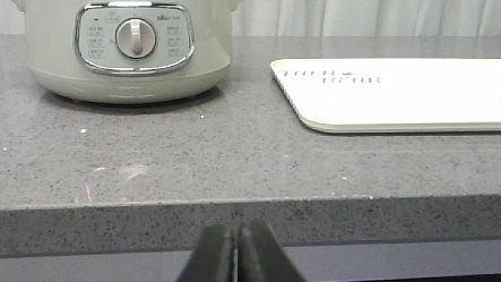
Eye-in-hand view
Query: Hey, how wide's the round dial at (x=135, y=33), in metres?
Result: 0.037
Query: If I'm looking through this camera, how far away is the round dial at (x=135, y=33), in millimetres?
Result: 529
